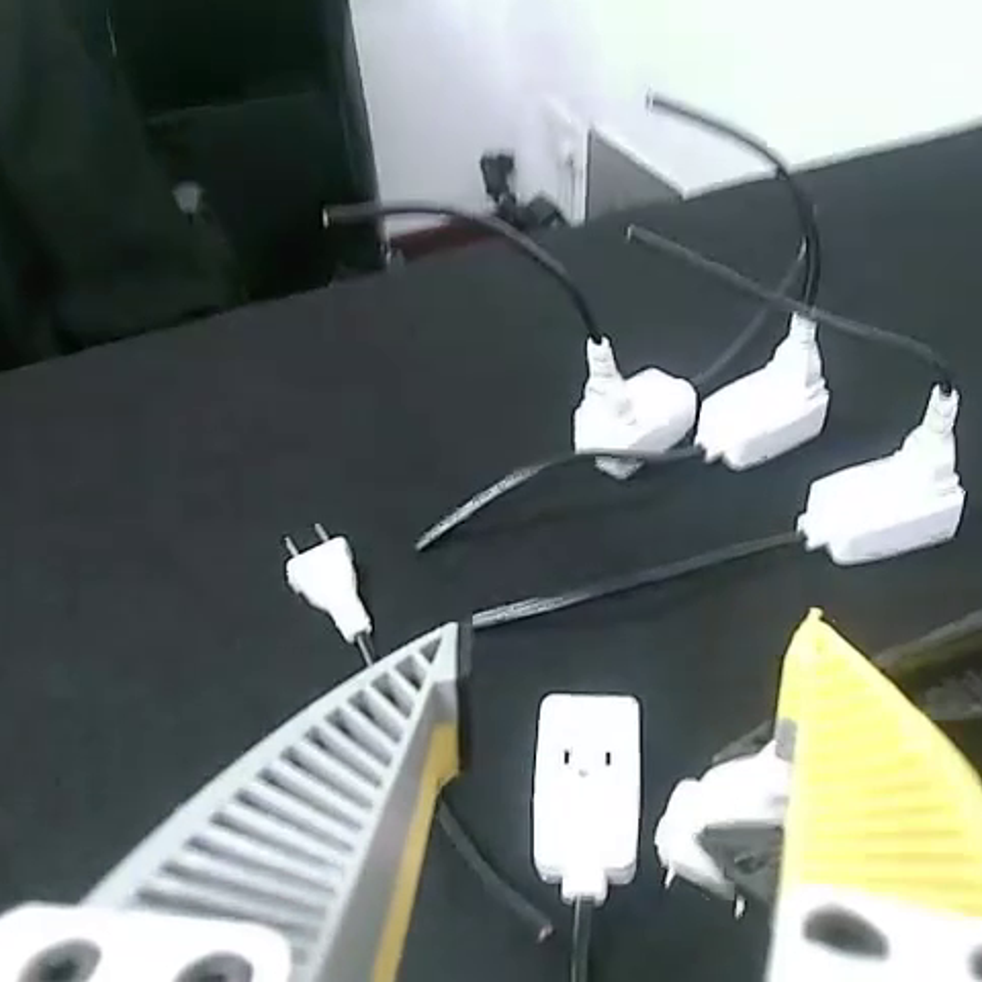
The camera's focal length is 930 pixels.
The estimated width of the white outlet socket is 31 mm.
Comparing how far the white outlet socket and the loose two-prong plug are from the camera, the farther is the loose two-prong plug.
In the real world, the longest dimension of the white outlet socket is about 56 mm.
